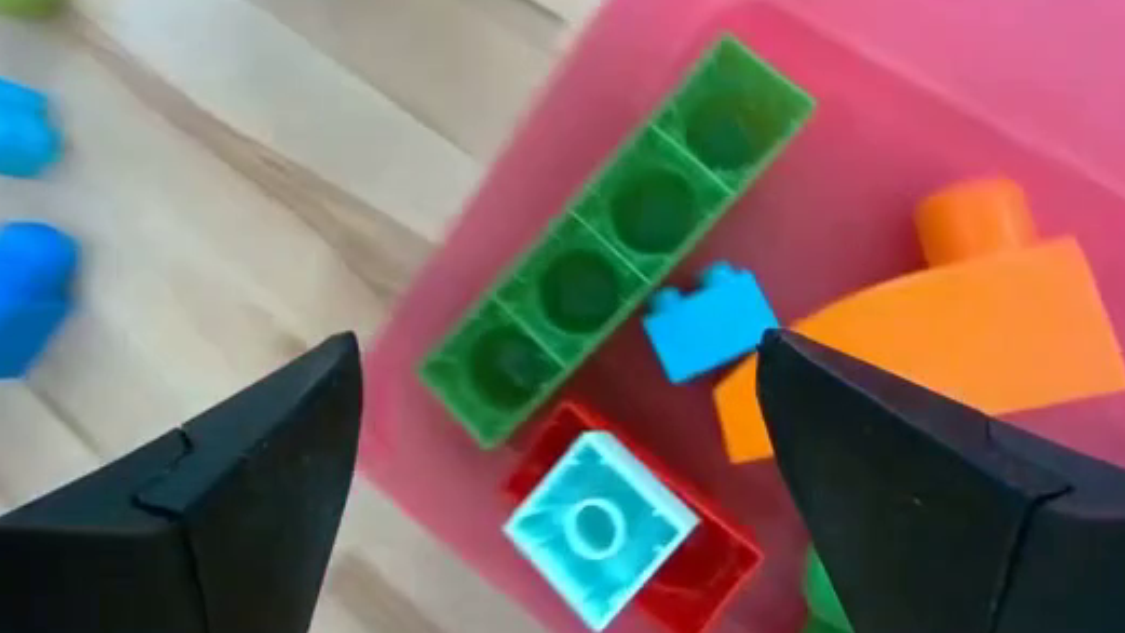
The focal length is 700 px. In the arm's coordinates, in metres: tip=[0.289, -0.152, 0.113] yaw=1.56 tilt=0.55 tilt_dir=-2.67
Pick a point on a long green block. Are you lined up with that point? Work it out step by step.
Long green block: pixel (614, 240)
Spot straight below the gripper: (645, 356)
Error right in the image ~ -0.005 m
Error up in the image ~ 0.033 m
Image right, in the arm's axes = (cos(yaw), sin(yaw)) = (cos(1.56), sin(1.56)) = (0.011, 1.000)
Image up, in the arm's axes = (-sin(yaw), cos(yaw)) = (-1.000, 0.011)
Move = error right * image right + error up * image up = -0.005 * (0.011, 1.000) + 0.033 * (-1.000, 0.011) = (-0.033, -0.005) m
New position = tip + move = (0.289, -0.152) + (-0.033, -0.005) = (0.256, -0.157) m
Length of the move = sqrt((-0.033)**2 + (-0.005)**2) = 0.033 m
Lined up (within 0.02 m)? 0.033 >= 0.02, so no
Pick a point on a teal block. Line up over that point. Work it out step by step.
Teal block: pixel (592, 508)
Spot straight below the gripper: (645, 356)
Error right in the image ~ -0.008 m
Error up in the image ~ -0.034 m
Image right, in the arm's axes = (cos(yaw), sin(yaw)) = (cos(1.56), sin(1.56)) = (0.011, 1.000)
Image up, in the arm's axes = (-sin(yaw), cos(yaw)) = (-1.000, 0.011)
Move = error right * image right + error up * image up = -0.008 * (0.011, 1.000) + (-0.034) * (-1.000, 0.011) = (0.034, -0.008) m
New position = tip + move = (0.289, -0.152) + (0.034, -0.008) = (0.323, -0.160) m
Length of the move = sqrt(0.034**2 + (-0.008)**2) = 0.035 m
Lined up before moving (within 0.02 m)? 0.035 >= 0.02, so no
